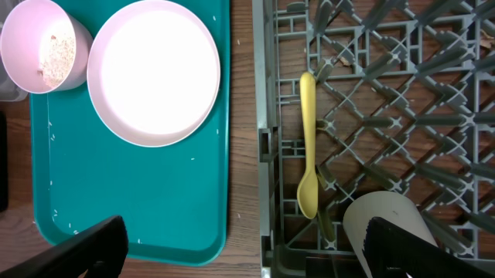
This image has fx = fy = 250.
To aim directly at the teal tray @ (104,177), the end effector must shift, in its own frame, down.
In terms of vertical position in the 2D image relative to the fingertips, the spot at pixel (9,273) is further down.
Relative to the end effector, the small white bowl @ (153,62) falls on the left.
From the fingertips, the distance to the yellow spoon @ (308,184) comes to 18.8 cm.
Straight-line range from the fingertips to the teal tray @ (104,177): 34.2 cm.
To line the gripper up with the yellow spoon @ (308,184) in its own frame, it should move 6.7 cm right and 8.7 cm down.
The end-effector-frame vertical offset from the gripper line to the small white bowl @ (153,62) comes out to 2.3 cm up.
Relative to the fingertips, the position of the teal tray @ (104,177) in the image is higher.
